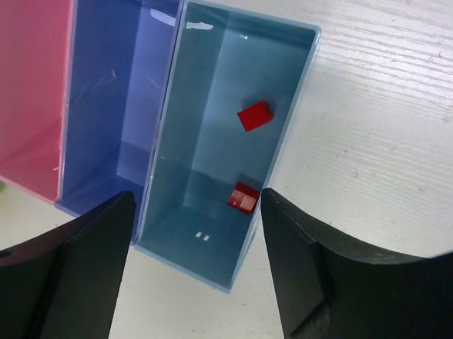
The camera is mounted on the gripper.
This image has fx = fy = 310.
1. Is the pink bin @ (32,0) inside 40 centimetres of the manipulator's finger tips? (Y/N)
Y
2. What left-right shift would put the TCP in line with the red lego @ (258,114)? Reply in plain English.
The arm's lateral step to align the jaws with the red lego @ (258,114) is 4 centimetres to the right.
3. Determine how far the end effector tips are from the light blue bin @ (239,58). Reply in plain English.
The Euclidean distance from the gripper fingertips to the light blue bin @ (239,58) is 12 centimetres.
